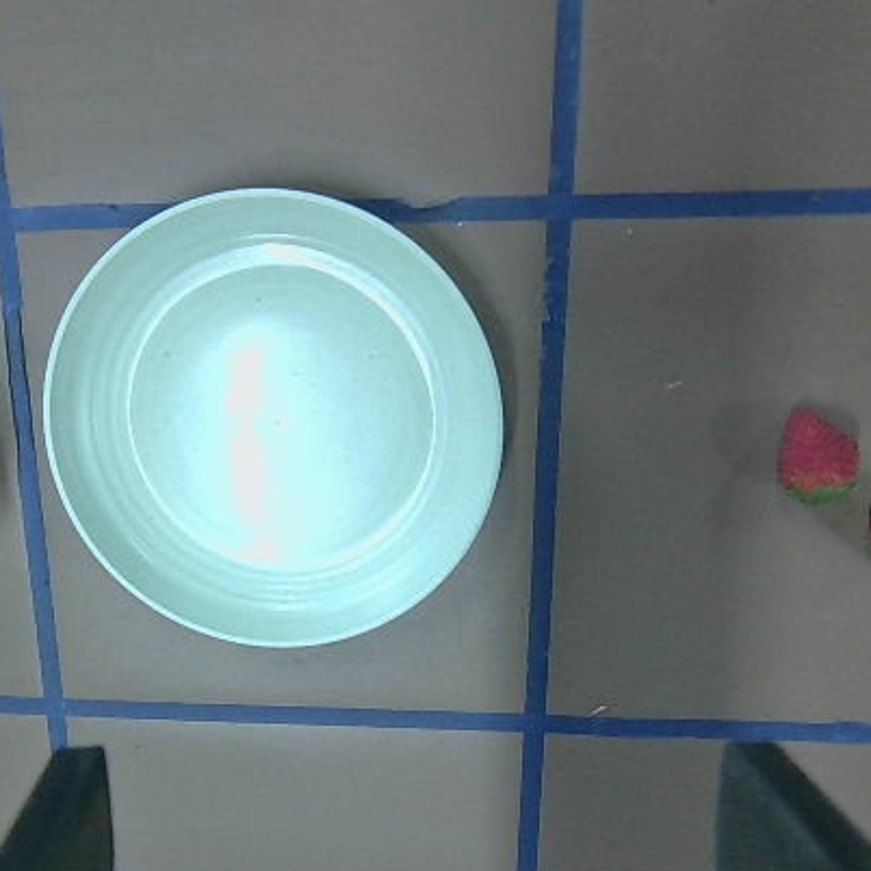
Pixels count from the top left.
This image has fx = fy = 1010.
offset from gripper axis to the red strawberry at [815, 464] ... Right 6.9 in, then up 0.3 in
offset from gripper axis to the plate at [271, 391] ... Left 1.9 in, then up 1.3 in
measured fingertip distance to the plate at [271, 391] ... 11.9 in
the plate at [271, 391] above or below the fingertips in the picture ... Above
